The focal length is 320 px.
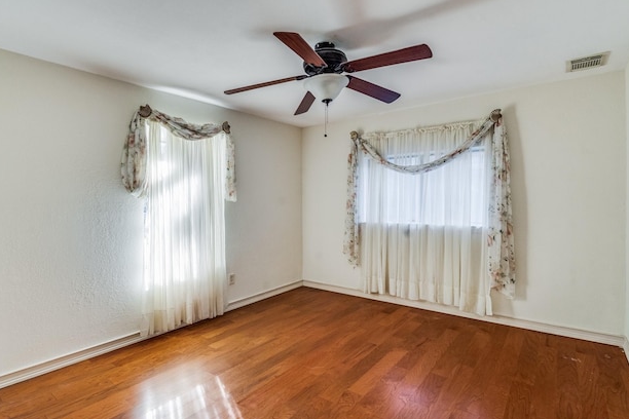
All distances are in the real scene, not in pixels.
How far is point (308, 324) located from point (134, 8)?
116 inches

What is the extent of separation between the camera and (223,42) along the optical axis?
215 cm

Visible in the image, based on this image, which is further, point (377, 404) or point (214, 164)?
point (214, 164)

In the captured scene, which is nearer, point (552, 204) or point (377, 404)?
point (377, 404)

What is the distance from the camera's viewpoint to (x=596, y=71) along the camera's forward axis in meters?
2.69

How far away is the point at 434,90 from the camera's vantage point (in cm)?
319

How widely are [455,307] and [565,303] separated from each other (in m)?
0.98

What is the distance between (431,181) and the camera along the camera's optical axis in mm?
3623

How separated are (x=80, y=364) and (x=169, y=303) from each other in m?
0.79

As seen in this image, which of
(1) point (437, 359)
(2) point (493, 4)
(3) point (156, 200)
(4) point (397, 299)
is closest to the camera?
(2) point (493, 4)

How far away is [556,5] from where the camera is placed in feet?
5.78

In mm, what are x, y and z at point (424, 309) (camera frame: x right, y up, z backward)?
(1297, -1176, -3719)

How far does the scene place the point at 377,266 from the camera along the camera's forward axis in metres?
4.04

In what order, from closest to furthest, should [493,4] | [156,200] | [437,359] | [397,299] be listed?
[493,4], [437,359], [156,200], [397,299]

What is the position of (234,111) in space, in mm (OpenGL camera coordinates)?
(-959, 1181, -3802)

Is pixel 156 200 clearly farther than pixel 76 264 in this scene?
Yes

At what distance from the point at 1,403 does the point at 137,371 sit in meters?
0.76

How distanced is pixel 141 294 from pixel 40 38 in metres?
2.11

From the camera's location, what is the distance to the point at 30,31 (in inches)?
77.6

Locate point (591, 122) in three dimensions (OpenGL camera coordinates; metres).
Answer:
(2.45, 0.77, -2.80)

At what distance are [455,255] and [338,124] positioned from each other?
7.46 ft

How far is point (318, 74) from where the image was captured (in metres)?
2.16

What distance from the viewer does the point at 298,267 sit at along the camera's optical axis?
4.79 metres
